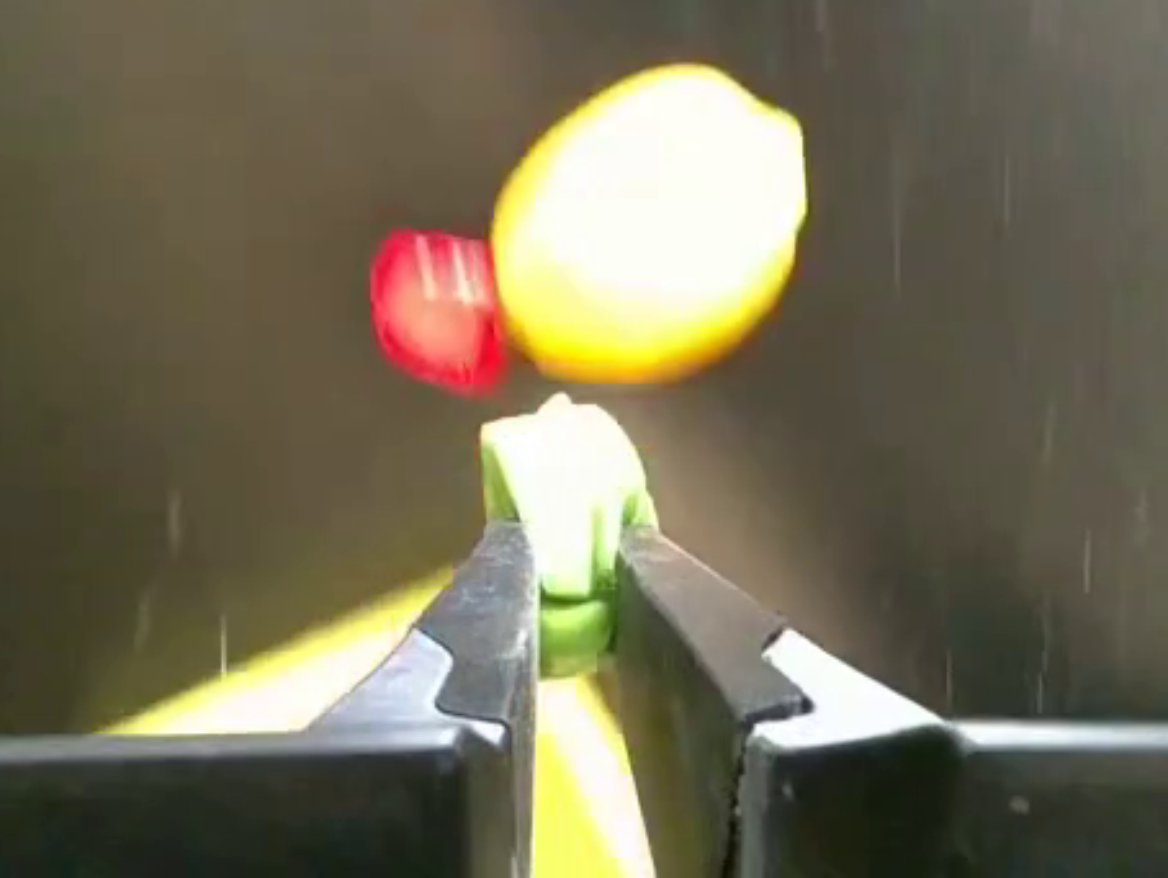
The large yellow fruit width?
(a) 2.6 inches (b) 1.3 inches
(a)
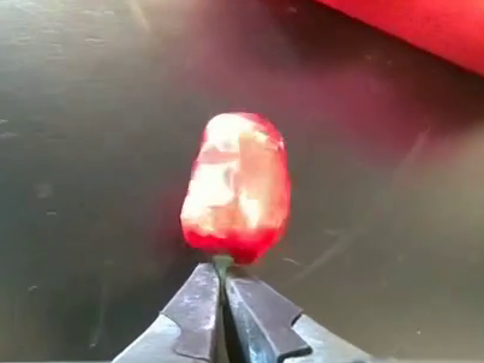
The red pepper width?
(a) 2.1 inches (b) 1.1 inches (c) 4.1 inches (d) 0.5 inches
(b)
